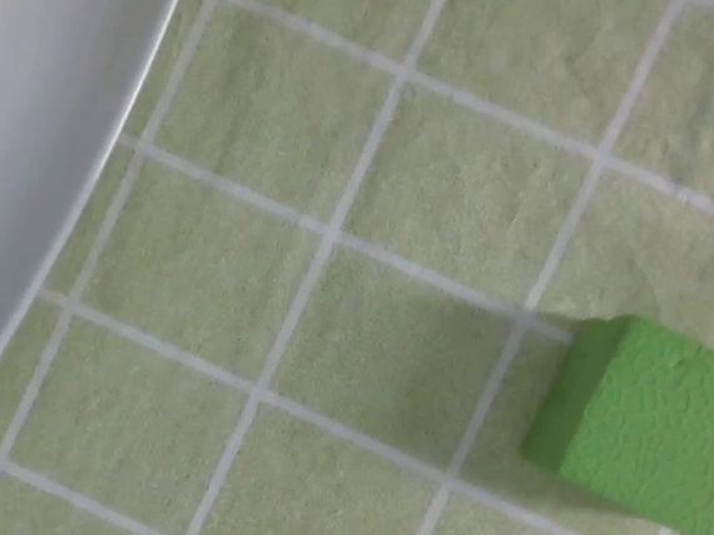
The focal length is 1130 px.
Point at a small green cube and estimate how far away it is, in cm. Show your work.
Location: (658, 411)
Endpoints: (616, 502), (694, 341)
Size in pixels = √((694 − 616)² + (502 − 341)²) = 179 px
True size ≈ 3.5 cm
Distance from the camera = focal length × true size / size in pixels = 1130 × 3.5 / 179 = 22.1 cm
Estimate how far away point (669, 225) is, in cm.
25.8
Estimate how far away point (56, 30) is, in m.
0.26
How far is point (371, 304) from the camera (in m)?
0.26
